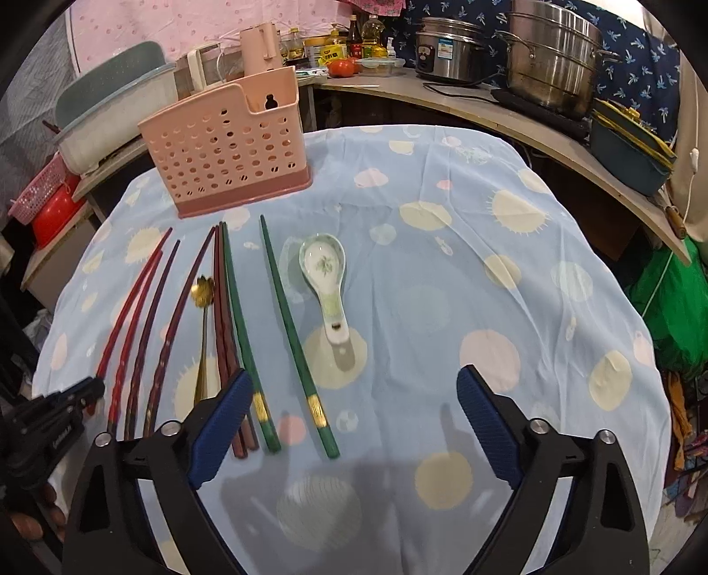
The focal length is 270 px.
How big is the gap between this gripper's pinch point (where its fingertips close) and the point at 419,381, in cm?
5.3

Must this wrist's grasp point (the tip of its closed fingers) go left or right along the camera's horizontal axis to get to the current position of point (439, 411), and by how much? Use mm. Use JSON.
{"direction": "right", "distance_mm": 49}

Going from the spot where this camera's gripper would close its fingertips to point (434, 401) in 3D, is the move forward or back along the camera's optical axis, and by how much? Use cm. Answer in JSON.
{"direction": "forward", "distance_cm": 2.5}

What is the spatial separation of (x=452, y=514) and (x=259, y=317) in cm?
18.7

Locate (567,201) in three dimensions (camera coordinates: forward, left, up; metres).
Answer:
(0.478, -0.499, 0.230)

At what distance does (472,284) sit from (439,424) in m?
0.111

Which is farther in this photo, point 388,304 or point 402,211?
point 402,211

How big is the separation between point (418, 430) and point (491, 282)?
127mm

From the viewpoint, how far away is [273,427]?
15.0 cm

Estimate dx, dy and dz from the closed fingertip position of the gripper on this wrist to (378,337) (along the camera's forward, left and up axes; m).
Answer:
(0.054, -0.014, 0.010)

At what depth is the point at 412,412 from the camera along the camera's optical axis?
15.1cm

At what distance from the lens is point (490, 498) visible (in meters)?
0.111

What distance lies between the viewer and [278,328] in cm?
19.4

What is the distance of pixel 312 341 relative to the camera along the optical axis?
186mm

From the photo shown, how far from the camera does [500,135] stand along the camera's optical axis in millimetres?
444

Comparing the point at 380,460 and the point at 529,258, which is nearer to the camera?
the point at 380,460

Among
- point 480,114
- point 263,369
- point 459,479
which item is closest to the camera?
point 459,479

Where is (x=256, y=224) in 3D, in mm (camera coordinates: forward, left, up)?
(268, 105, 78)

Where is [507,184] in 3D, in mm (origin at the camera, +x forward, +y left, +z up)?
(272, -181, 135)

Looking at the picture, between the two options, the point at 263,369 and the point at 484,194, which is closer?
the point at 263,369

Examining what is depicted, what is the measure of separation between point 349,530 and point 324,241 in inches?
8.43

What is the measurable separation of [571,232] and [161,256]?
452 millimetres

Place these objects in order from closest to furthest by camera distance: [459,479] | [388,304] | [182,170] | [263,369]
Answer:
[459,479], [263,369], [388,304], [182,170]

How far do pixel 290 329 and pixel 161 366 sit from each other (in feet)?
0.372

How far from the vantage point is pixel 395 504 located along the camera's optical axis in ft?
0.384

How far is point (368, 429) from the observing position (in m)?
0.148

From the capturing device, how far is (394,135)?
1.168 ft
